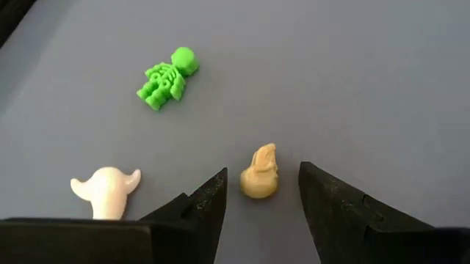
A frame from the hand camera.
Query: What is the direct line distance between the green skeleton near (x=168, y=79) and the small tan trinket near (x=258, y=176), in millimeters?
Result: 64
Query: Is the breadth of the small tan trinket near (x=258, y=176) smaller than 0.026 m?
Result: Yes
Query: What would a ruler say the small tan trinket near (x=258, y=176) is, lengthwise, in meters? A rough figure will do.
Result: 0.02
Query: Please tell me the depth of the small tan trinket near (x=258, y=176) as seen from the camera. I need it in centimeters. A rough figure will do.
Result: 10
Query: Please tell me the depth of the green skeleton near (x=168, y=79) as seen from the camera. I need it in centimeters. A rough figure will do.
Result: 12
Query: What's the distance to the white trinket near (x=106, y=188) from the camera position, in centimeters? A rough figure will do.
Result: 10
